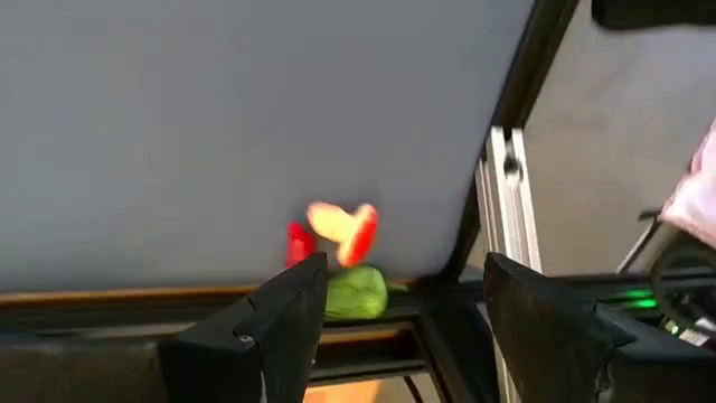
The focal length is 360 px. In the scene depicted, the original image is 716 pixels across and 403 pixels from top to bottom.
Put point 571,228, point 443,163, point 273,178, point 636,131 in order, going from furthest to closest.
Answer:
point 571,228 → point 636,131 → point 443,163 → point 273,178

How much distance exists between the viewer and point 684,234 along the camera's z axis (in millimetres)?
284

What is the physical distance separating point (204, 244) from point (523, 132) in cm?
17.0

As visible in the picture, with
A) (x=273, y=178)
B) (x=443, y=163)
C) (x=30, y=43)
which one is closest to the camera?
(x=30, y=43)

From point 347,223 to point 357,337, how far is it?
9.8 cm

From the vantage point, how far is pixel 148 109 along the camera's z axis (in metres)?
0.14

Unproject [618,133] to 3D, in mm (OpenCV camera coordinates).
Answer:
(148, -41, 208)

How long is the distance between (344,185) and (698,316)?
12.31 inches

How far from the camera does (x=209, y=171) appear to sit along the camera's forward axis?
157 millimetres

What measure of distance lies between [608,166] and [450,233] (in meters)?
0.11

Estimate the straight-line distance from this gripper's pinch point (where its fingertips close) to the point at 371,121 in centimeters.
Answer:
7.8

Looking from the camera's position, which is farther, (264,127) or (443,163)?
(443,163)

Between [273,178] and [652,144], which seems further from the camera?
[652,144]

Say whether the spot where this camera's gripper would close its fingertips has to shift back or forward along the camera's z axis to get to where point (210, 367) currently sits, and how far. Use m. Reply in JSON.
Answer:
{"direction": "back", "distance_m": 0.054}

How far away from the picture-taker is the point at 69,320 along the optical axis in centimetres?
16.9

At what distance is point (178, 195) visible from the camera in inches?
6.25

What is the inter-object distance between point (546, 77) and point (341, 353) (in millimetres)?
196

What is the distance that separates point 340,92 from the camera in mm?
152

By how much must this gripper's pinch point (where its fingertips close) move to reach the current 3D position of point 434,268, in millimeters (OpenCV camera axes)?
(37, 21, 122)

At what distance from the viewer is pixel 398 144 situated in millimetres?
174

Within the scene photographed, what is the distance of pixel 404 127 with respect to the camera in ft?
0.56

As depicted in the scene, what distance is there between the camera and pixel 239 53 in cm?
13.3

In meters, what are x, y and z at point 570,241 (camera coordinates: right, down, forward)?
(0.147, 0.025, 0.254)

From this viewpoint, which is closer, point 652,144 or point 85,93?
point 85,93

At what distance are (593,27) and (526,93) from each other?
0.130ft

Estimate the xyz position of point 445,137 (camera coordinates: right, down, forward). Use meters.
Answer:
(0.042, -0.034, 0.178)

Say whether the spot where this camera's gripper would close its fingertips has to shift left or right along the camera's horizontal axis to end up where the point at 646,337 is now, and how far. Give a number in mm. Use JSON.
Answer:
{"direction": "right", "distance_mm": 36}
